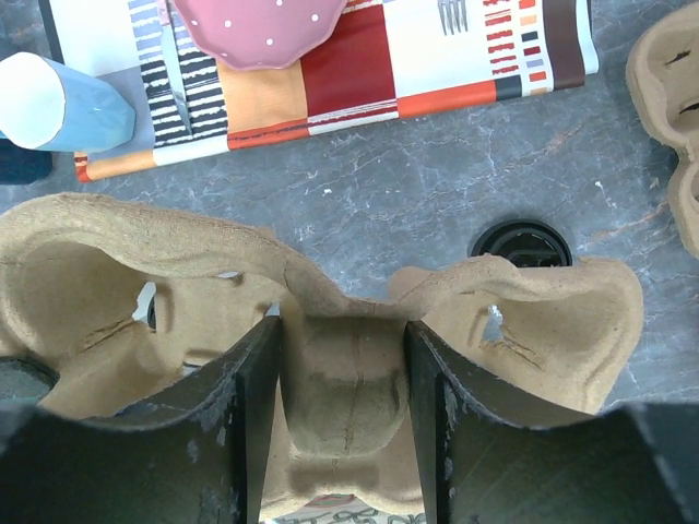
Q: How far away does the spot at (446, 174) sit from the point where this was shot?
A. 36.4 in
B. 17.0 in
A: B
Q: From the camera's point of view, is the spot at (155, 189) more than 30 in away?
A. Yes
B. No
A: B
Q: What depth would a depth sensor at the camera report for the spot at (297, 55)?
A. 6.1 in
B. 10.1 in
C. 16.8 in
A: C
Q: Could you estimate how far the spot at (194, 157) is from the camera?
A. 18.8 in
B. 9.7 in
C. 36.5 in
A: A
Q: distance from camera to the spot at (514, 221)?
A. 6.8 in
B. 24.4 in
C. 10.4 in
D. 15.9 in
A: D
